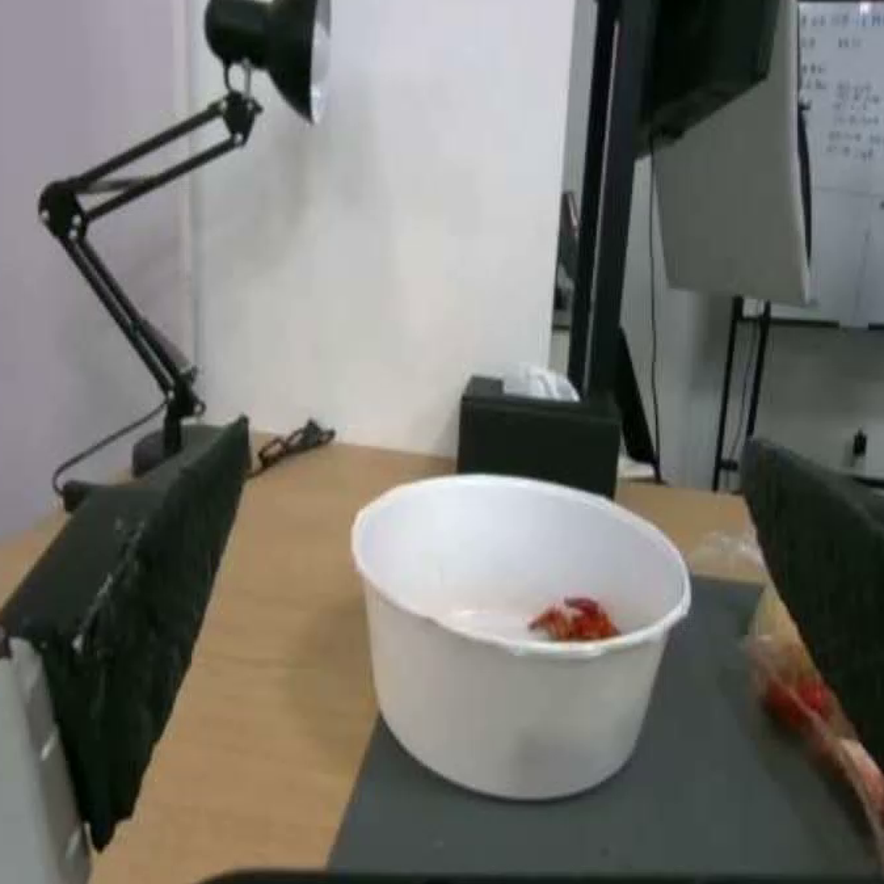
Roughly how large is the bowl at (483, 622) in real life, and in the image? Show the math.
Physical size ≈ 19.0 cm
Edges: (361, 575), (653, 689)
Size in the image = √((653 − 361)² + (689 − 575)²) = 313 px
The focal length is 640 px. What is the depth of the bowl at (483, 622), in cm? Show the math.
Depth = focal length × physical size ÷ size in the image = 640 × 19.0 ÷ 313 = 38.8 cm
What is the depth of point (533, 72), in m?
0.837
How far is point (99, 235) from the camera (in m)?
0.942
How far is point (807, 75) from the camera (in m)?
2.442
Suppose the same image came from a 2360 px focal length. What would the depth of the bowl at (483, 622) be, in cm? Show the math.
Depth = focal length × physical size ÷ size in the image = 2360 × 19.0 ÷ 313 = 143.3 cm
